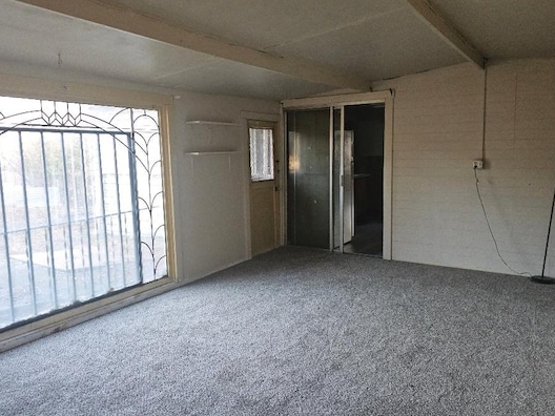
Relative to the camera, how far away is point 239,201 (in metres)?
5.30

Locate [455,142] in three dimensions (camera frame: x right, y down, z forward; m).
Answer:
(2.05, -0.76, 4.76)

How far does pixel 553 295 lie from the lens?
12.7 ft

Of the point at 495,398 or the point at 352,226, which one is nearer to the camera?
the point at 495,398

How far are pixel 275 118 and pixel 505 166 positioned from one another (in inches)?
116

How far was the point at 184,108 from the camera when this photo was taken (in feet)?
14.5

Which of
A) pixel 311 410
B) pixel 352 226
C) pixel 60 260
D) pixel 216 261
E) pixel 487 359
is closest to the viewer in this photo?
pixel 311 410

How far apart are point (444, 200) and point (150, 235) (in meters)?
3.33

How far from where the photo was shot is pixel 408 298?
392cm

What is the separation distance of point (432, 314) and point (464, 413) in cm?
136

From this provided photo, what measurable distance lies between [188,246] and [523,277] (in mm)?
3612

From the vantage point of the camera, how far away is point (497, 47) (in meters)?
3.86

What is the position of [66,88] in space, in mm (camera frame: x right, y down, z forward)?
(-1665, -945, 3360)

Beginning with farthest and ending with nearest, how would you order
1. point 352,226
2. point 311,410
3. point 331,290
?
point 352,226 > point 331,290 > point 311,410

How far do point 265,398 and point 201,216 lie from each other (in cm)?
264

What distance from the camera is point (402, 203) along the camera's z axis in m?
5.20

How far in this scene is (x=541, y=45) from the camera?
3676 millimetres

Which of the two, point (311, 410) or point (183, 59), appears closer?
point (311, 410)

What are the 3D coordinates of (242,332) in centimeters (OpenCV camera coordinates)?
(-27, 96, 327)

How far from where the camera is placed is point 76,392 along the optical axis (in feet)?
8.34

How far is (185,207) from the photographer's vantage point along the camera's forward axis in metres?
4.50

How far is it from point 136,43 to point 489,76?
367 centimetres
